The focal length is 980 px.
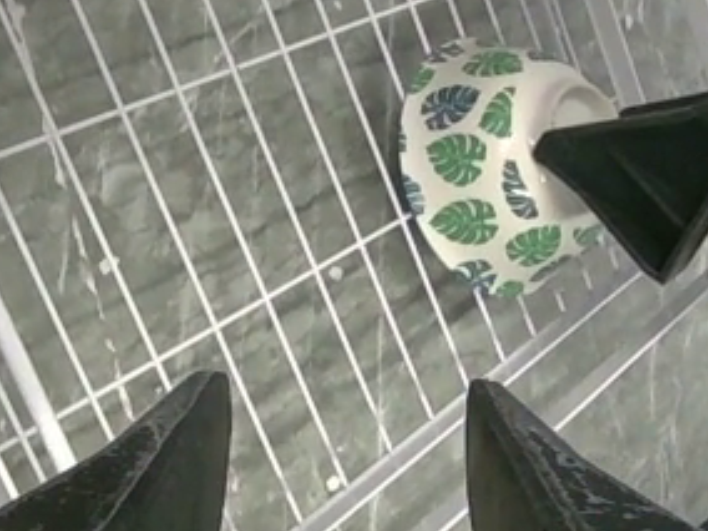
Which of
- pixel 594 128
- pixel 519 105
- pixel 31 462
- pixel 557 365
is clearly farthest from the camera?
pixel 557 365

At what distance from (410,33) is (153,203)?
0.18m

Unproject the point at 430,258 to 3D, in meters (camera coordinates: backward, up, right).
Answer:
(-0.491, 0.004, 0.038)

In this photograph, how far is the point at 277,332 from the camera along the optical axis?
428 mm

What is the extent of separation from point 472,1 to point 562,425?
23.7 cm

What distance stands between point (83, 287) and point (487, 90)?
0.603 ft

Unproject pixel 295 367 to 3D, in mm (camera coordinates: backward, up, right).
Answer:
(-431, -45, -26)

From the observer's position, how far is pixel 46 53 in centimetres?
37.6

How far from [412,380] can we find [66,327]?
0.18m

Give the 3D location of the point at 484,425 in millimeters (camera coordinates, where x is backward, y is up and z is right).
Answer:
(-130, -21, 17)

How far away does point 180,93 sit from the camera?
41.1 centimetres

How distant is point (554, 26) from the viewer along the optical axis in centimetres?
57.7

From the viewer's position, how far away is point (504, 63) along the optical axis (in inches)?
16.55

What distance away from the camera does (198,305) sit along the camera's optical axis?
40.5 centimetres

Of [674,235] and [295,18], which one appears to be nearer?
[674,235]

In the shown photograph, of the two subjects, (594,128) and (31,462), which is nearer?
(31,462)

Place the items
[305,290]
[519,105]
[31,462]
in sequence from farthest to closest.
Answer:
[305,290], [519,105], [31,462]

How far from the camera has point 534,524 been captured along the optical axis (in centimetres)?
9.8

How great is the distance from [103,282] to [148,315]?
2.3 cm

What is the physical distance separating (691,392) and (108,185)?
409 millimetres

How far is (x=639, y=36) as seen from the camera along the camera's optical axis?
0.63 meters

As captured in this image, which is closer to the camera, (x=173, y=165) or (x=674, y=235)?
(x=674, y=235)

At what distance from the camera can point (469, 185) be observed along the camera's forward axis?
40.9 centimetres
